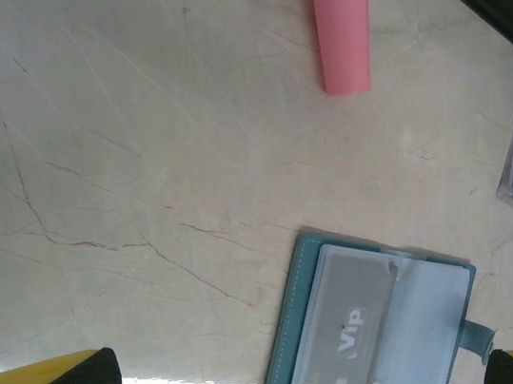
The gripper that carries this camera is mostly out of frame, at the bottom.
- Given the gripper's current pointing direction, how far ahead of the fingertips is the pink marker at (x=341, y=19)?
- ~12.2cm
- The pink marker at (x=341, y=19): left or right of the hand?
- Right
